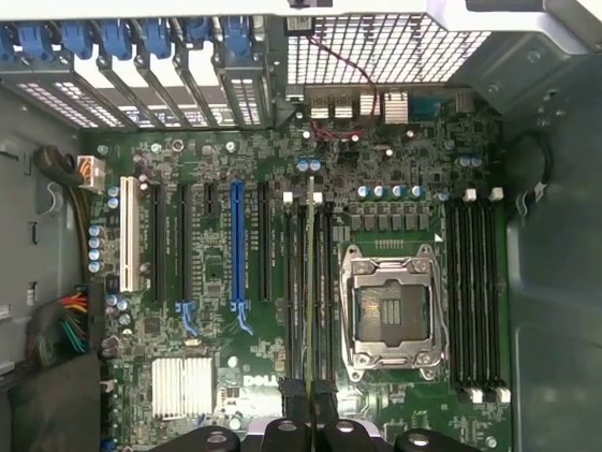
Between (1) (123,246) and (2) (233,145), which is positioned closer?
(1) (123,246)

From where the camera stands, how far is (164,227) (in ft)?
1.057

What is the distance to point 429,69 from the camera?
28.0cm

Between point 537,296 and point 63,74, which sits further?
point 537,296

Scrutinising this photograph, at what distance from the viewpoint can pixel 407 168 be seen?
33.4 cm

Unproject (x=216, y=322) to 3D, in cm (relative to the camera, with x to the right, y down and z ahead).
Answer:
(-6.5, 7.4, 32.0)

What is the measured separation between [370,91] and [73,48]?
19.1 centimetres

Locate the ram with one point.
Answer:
[311,285]

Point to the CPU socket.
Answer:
(394, 307)

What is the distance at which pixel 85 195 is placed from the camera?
0.316 m

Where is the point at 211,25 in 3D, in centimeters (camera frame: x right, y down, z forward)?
(-4.5, -10.2, 21.4)

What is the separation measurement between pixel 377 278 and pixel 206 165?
6.19 inches

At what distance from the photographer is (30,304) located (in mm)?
256

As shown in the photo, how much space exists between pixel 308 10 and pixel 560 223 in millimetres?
204

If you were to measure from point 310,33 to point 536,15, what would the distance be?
0.350 feet

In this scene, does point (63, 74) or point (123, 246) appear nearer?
point (63, 74)

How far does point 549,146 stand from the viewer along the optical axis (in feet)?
0.915

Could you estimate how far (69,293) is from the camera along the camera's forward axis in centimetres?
29.9

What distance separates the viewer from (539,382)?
293 mm
